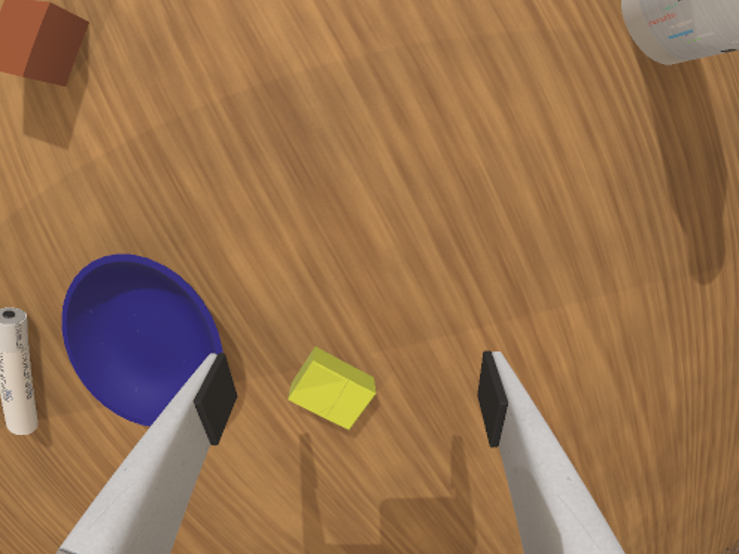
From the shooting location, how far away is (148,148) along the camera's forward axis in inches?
5.99

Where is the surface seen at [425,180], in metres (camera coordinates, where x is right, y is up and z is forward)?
(0.022, 0.039, 0.163)

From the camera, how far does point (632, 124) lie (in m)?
0.161

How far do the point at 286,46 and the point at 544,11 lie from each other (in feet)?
0.371

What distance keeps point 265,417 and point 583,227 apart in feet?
0.568

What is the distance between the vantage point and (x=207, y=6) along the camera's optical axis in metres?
0.138

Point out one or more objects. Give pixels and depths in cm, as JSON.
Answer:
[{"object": "bowl", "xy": [136, 334], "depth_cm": 16.8}, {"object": "bottle", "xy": [729, 3], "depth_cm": 8.6}, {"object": "battery", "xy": [14, 370], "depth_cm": 15.5}, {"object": "block", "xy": [332, 389], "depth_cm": 16.7}]

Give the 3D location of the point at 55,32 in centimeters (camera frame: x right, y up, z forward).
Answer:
(-13.1, 10.0, 11.6)

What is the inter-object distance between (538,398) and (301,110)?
0.175 meters

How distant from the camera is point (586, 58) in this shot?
0.152 m

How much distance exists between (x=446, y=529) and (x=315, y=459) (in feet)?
0.316

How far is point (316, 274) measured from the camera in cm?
17.1

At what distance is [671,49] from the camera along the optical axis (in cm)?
13.4

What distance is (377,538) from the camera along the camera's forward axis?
0.700ft

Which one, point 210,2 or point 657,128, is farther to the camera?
point 657,128

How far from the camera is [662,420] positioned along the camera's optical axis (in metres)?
0.208
